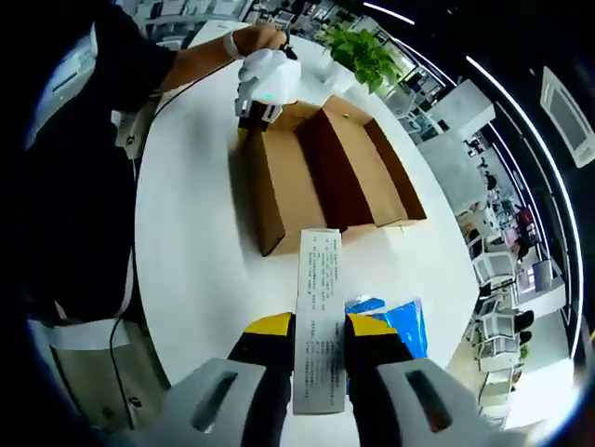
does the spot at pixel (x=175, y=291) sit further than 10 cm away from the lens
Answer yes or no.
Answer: Yes.
